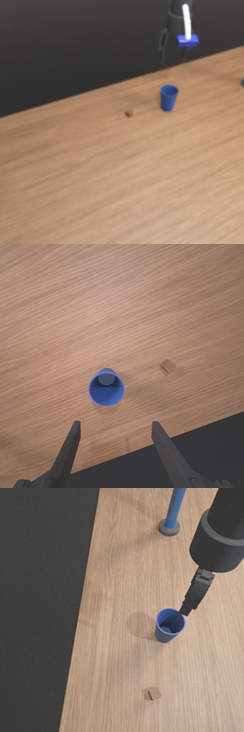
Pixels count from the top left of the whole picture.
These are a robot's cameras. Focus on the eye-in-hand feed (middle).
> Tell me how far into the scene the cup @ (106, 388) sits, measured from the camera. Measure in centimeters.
36.0 centimeters.
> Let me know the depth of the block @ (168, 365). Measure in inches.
14.4 inches.
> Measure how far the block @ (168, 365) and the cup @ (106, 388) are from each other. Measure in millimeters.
184 millimeters.
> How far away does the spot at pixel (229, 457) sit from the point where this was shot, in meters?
1.412 meters.
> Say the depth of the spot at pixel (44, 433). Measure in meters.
0.384 meters.
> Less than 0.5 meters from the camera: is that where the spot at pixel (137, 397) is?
Yes.
